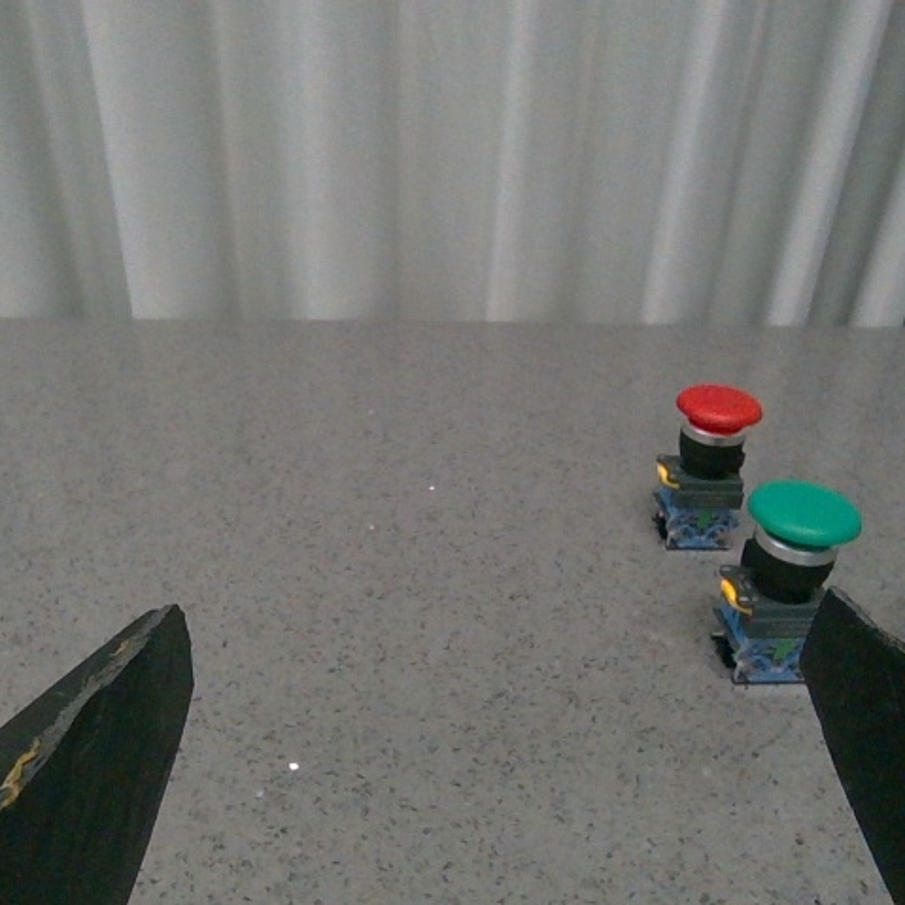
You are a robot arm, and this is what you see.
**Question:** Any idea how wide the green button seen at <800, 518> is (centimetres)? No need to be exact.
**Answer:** 4 cm

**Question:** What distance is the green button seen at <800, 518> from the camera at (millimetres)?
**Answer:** 268 mm

